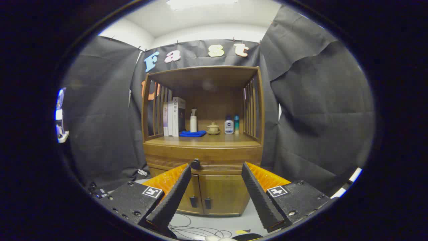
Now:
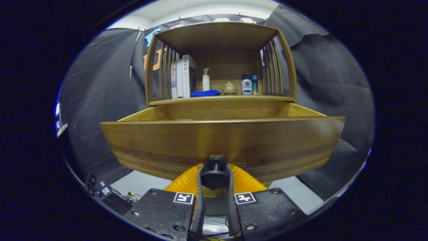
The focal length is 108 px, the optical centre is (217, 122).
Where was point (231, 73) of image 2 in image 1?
[216, 112]
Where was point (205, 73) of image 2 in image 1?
[193, 114]
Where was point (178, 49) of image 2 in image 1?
[170, 87]
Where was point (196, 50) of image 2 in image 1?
[187, 89]
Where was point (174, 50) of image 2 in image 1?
[167, 88]
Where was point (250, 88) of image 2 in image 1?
[231, 128]
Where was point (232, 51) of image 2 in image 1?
[218, 91]
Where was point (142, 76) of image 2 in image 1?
[140, 103]
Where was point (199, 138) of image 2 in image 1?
hidden
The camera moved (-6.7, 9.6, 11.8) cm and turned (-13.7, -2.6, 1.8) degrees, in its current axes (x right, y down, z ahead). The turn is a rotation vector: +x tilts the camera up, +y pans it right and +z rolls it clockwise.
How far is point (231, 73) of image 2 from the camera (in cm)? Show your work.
Same point in image 1: (216, 112)
Lens distortion: too large to triangulate
Depth ≈ 58.9 cm
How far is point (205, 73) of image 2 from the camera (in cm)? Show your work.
Same point in image 1: (193, 114)
Lens distortion: too large to triangulate
Depth ≈ 57.5 cm
